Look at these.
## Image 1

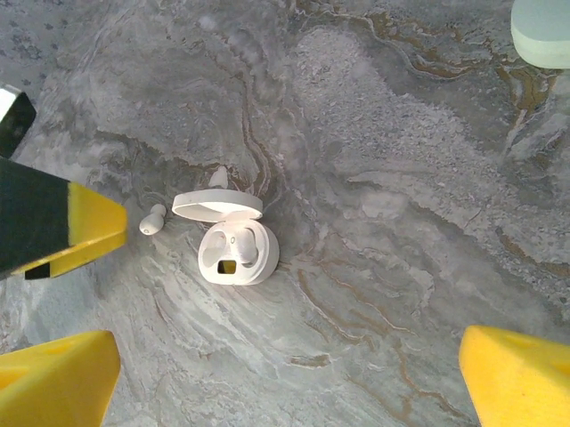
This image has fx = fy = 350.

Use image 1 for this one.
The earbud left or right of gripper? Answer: Left.
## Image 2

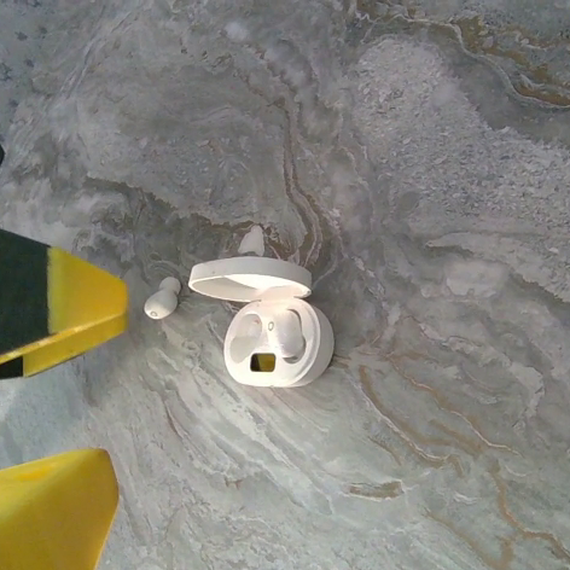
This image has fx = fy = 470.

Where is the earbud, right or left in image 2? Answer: Left.
